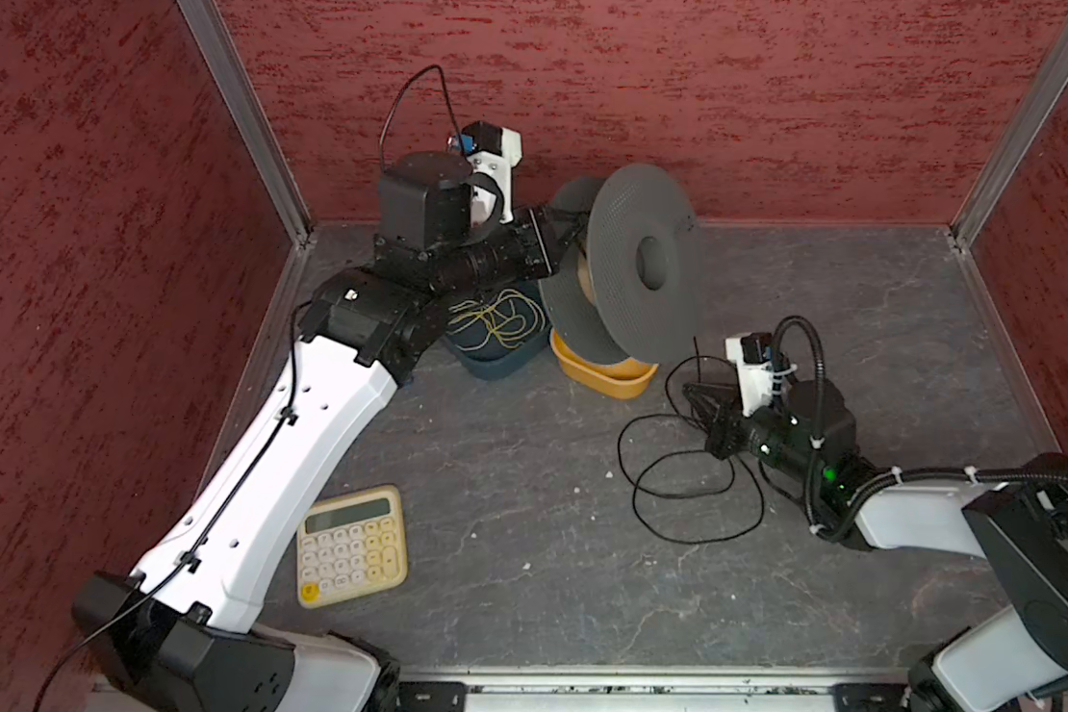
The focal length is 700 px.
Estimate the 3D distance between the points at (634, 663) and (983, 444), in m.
0.57
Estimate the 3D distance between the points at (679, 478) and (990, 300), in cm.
66.4
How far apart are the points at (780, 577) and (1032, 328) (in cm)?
58.6
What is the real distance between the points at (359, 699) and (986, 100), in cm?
113.5
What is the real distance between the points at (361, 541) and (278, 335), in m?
0.42
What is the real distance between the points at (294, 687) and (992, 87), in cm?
114.6
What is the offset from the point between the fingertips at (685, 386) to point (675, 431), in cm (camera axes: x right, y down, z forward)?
-0.2, 7.8, 10.0
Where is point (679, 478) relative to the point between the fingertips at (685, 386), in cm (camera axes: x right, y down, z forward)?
-0.1, 13.3, 5.6
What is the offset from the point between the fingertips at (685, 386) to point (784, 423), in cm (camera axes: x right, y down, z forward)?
8.8, 2.0, -14.9
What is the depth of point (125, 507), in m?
0.83
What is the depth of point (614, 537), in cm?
90.1
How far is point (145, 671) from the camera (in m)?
0.43
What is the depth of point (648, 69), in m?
1.02
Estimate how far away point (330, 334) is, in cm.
48.4
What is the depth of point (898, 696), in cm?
76.9
